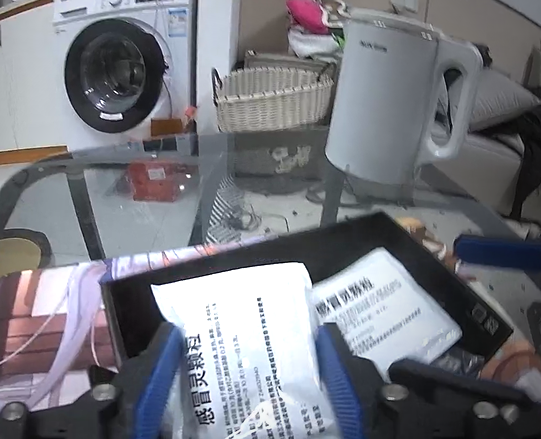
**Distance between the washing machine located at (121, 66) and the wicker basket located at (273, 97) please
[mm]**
751 mm

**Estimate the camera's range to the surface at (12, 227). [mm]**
303 mm

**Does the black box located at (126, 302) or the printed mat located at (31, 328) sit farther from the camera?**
The printed mat

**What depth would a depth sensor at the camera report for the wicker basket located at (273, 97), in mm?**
970 mm

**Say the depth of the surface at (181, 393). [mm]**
103 mm

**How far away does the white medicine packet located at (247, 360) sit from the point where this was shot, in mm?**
112 mm

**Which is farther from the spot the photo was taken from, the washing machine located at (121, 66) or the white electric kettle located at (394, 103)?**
The washing machine

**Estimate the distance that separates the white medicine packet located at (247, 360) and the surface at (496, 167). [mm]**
1447 mm

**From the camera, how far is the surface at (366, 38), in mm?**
340 mm

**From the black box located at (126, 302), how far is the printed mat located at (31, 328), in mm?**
118 mm

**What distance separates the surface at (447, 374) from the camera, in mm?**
91 mm

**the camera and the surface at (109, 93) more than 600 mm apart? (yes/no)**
Yes

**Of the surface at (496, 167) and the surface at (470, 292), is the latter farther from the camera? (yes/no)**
No

